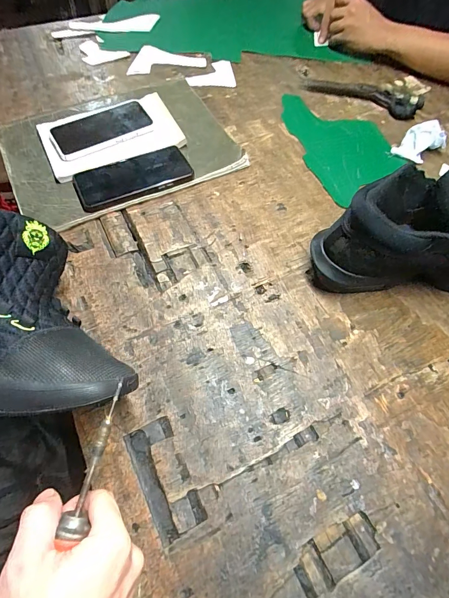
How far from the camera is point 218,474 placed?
1.020 ft

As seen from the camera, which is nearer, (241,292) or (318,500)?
(318,500)

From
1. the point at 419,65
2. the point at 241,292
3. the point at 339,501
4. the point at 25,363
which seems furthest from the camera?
the point at 419,65

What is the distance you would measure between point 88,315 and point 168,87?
483mm

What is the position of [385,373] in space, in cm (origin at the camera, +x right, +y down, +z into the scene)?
(18.6, 8.6, 36.6)

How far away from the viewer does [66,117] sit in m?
0.529

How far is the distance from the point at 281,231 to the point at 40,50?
0.675m

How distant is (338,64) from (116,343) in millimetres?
765

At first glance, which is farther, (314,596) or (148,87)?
(148,87)

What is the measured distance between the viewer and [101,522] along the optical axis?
0.714 feet

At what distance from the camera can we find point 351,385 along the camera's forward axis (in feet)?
1.177

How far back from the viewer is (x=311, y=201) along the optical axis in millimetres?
497

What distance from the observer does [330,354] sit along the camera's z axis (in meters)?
0.376

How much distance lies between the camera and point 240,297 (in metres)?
0.409

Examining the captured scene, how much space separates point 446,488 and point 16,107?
2.754 feet

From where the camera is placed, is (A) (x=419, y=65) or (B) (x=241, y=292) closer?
(B) (x=241, y=292)

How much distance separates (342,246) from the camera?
1.184 ft

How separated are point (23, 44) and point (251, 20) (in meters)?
0.537

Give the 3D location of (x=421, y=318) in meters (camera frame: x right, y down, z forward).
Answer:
(0.249, 0.025, 0.402)

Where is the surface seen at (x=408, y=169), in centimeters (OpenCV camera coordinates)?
(20.8, -14.7, 36.0)

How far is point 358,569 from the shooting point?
0.916 ft

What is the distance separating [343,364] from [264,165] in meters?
0.349

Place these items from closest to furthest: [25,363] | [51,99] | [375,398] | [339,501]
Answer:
[25,363], [339,501], [375,398], [51,99]
